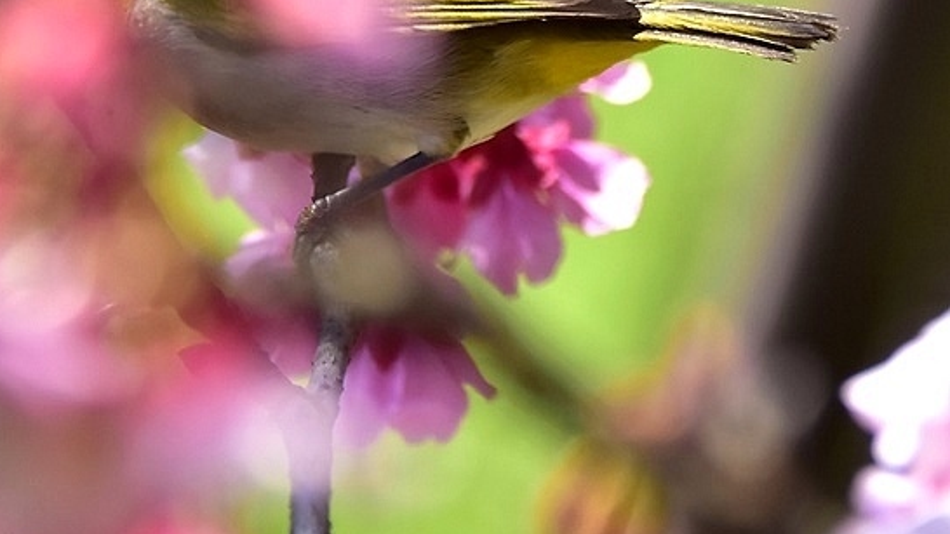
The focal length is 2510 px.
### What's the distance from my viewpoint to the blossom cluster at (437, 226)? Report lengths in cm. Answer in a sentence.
The camera's distance to the blossom cluster at (437, 226) comes out to 32.7 cm.

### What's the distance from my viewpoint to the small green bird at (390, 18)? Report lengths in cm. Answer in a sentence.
The camera's distance to the small green bird at (390, 18) comes out to 28.9 cm.

